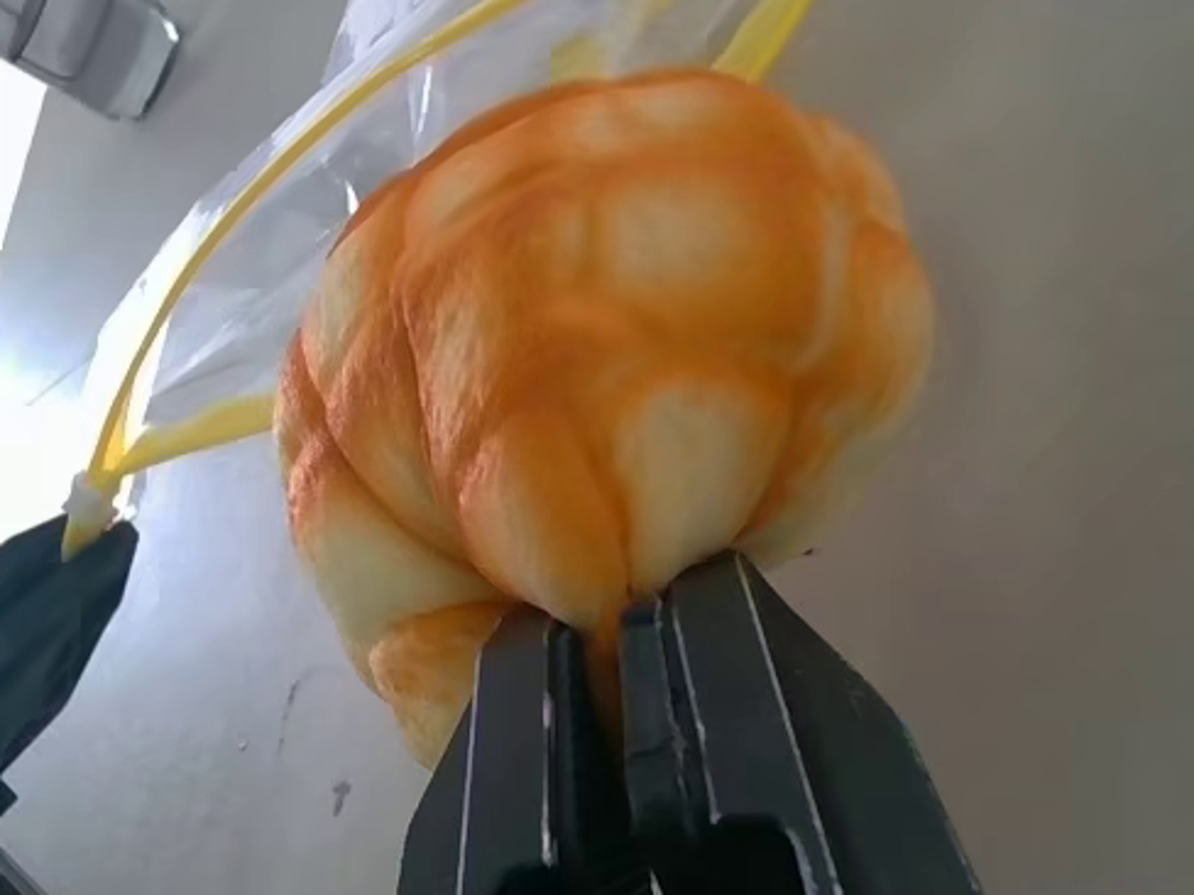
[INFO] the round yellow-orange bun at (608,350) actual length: 7.0 centimetres
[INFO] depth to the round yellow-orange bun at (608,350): 7.6 centimetres
